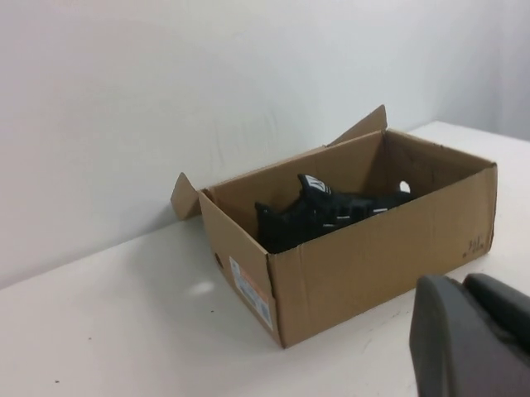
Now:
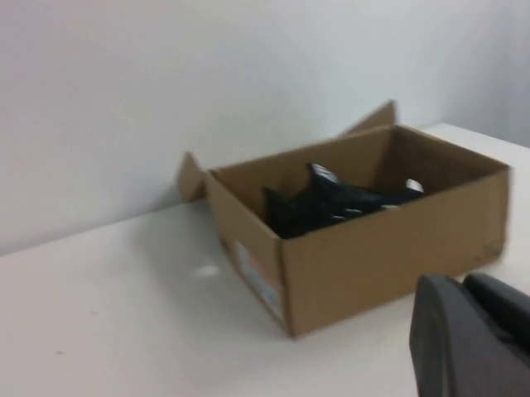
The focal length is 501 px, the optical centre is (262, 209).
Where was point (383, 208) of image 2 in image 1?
[374, 212]
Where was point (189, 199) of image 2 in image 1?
[184, 217]
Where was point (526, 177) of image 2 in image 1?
[518, 171]
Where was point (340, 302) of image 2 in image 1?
[335, 311]
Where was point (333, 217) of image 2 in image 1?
[323, 225]
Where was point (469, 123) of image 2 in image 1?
[461, 120]
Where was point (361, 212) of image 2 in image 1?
[351, 219]
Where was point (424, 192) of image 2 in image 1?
[413, 194]
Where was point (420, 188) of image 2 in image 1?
[409, 190]
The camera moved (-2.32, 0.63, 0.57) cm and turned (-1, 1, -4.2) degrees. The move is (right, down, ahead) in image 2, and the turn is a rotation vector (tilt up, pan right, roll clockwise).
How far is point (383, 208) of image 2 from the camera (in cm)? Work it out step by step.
Same point in image 1: (374, 212)
Lens distortion: small
Without the rotation = (374, 212) rotated by (1, -1, 4.2) degrees = (365, 211)
Shift in x = 365 − 383 = -18 px
Pixels from centre = 365 − 262 = 103 px
Depth = (focal length × move right − pixels from centre × move ahead) ÷ shift = (501 × (-2.32) − 103 × 0.57) ÷ (-18) = (-1162.32 − 58.71) ÷ (-18) = -1221.03 ÷ (-18) = 67.8 cm
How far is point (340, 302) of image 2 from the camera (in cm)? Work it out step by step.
Same point in image 1: (335, 311)
Lens distortion: small
Without the rotation = (335, 311) rotated by (1, -1, 4.2) degrees = (319, 306)
Shift in x = 319 − 340 = -21 px
Pixels from centre = 319 − 262 = 57 px
Depth = (focal length × move right − pixels from centre × move ahead) ÷ shift = (501 × (-2.32) − 57 × 0.57) ÷ (-21) = (-1162.32 − 32.49) ÷ (-21) = -1194.81 ÷ (-21) = 56.9 cm
